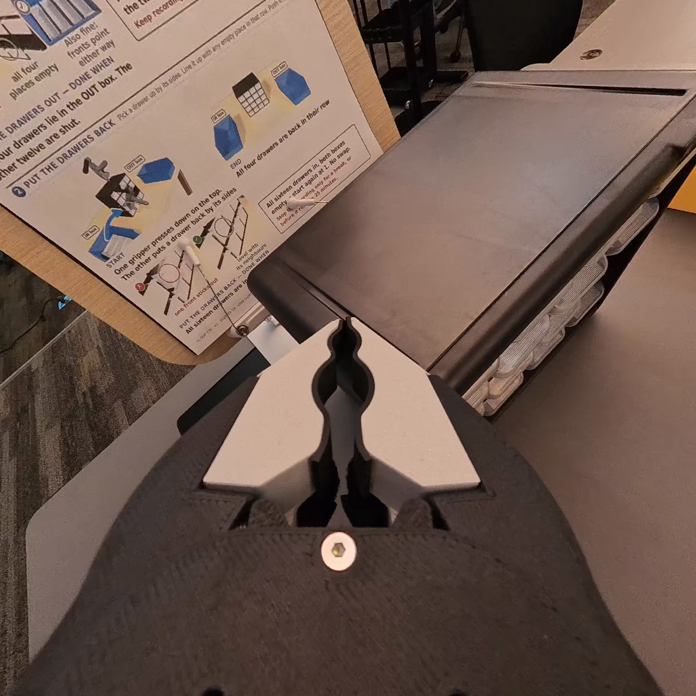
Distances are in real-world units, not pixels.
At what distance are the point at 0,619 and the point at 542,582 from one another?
2.190 metres

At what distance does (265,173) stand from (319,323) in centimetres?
18.9

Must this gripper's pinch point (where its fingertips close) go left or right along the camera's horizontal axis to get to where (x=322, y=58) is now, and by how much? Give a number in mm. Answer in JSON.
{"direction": "left", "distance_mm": 22}

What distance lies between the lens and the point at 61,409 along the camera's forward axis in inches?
69.23

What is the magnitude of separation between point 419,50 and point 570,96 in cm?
289.3

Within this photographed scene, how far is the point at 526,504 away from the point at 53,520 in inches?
25.33

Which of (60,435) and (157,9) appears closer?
(157,9)

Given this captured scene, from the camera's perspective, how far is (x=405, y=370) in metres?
0.099

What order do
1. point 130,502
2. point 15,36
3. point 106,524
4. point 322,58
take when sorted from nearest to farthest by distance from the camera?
point 130,502 < point 15,36 < point 322,58 < point 106,524

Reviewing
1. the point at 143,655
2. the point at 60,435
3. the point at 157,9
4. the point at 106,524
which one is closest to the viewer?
the point at 143,655

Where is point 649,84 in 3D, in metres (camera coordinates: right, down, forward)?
(0.171, -0.149, 0.166)

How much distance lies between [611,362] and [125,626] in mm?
395

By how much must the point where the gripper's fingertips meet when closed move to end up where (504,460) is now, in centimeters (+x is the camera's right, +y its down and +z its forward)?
(3.8, 4.1, -8.4)

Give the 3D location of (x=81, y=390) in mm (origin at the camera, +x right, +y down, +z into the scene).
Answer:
(-1621, 262, 1778)

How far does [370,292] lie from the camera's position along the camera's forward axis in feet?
0.531

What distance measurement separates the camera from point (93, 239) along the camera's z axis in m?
0.228

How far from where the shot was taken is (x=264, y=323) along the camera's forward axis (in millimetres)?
479

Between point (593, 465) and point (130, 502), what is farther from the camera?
point (593, 465)

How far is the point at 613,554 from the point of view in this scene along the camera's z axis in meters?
0.233

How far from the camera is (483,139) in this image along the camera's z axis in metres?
0.192

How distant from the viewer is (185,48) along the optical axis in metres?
0.214

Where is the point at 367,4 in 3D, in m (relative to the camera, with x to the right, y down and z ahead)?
(0.164, -2.959, 2.516)

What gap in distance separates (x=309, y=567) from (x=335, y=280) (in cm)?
14.8

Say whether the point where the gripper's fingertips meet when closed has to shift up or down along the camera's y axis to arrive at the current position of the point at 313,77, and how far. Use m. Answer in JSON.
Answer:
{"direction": "up", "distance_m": 0.225}

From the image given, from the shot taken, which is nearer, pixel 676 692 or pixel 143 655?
pixel 143 655

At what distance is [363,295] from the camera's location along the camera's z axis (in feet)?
0.532

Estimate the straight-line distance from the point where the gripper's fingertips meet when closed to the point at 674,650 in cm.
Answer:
32.3
